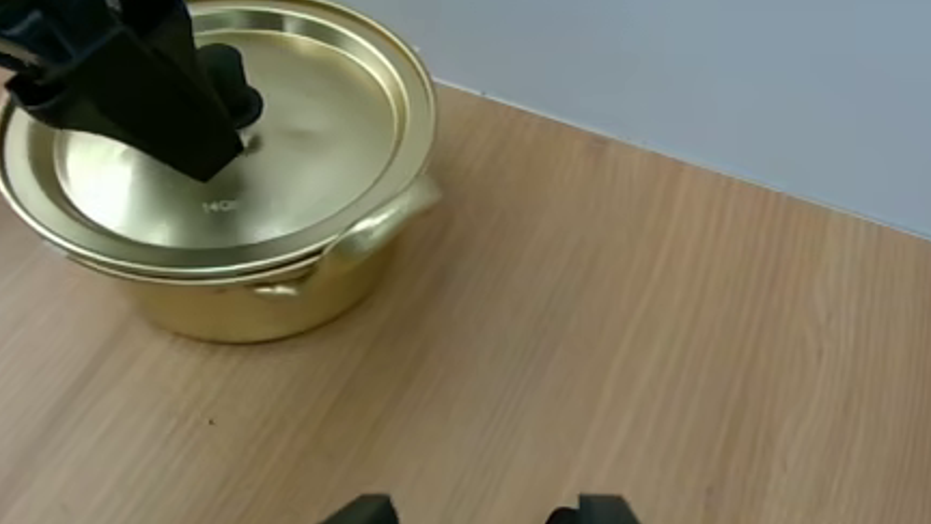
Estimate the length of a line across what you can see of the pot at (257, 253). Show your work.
True span ≈ 15.9 cm
Edges: (76, 262), (424, 65)
Apparent span = √((424 − 76)² + (262 − 65)²) = 400 px
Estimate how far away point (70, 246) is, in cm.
29.0
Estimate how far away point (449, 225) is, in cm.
41.4
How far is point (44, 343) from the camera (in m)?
0.35
